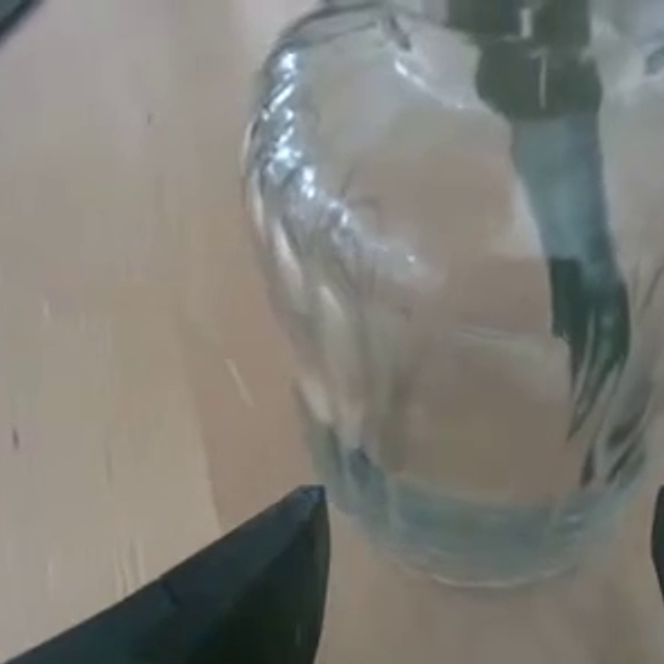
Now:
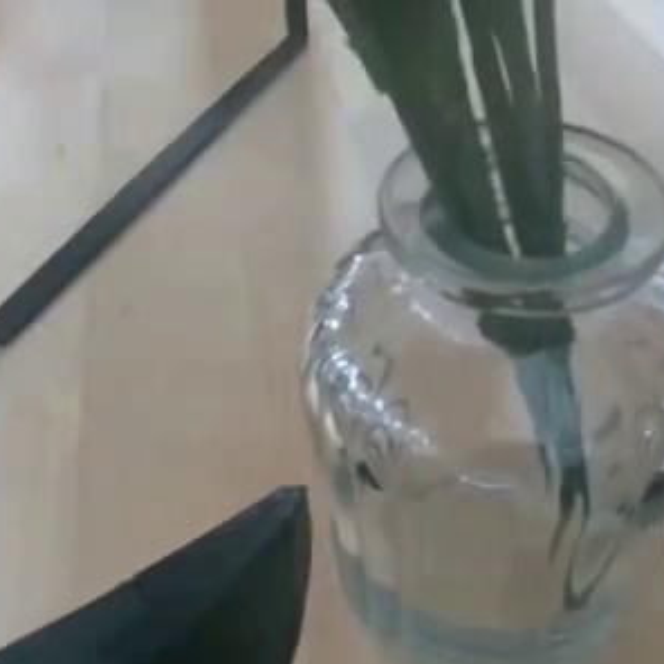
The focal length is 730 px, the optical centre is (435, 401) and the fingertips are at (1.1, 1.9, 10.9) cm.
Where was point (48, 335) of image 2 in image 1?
out of view
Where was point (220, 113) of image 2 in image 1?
out of view
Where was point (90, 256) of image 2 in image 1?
out of view
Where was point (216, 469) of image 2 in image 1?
[110, 306]
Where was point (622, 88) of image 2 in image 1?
out of view
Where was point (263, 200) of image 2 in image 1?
[155, 7]
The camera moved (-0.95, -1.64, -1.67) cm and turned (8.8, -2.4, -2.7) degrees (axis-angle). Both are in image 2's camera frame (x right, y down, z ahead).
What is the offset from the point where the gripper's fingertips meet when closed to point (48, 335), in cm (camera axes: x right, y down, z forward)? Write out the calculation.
In image 1: out of view, so can't triangulate
Depth by eye ≈ 20.2 cm
Right of the camera = (x - centre x) × depth / focal length = (48 - 435) × 20.2 / 730 = -10.7 cm
Down from the camera = (y - centre y) × depth / focal length = (335 - 401) × 20.2 / 730 = -1.8 cm
Offset = (right, down, depth) - fingertips = (-10.7, -1.8, 20.2) - (1.1, 1.9, 10.9) = (-11.8, -3.7, 9.3) cm
Is that point where the fingertips would close? no
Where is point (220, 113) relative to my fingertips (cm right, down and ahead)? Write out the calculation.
In image 1: out of view, so can't triangulate
Depth by eye ≈ 27.6 cm
Right of the camera = (x - centre x) × depth / focal length = (220 - 435) × 27.6 / 730 = -8.1 cm
Down from the camera = (y - centre y) × depth / focal length = (113 - 401) × 27.6 / 730 = -10.9 cm
Offset = (right, down, depth) - fingertips = (-8.1, -10.9, 27.6) - (1.1, 1.9, 10.9) = (-9.2, -12.8, 16.7) cm
Is that point where the fingertips would close? no
